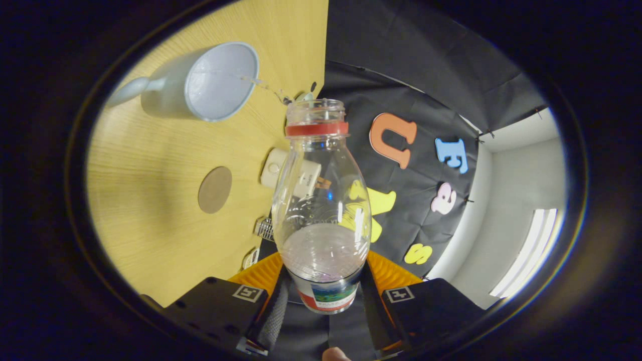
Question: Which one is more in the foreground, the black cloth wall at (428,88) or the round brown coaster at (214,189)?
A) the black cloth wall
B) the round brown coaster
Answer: B) the round brown coaster

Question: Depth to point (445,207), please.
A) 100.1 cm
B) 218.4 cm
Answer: A) 100.1 cm

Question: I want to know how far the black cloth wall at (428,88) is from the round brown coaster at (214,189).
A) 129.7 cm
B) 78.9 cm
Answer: A) 129.7 cm

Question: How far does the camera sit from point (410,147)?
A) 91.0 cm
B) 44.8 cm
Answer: A) 91.0 cm

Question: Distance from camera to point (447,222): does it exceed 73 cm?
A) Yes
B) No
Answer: A) Yes

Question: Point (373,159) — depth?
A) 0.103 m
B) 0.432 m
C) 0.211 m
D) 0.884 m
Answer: D) 0.884 m

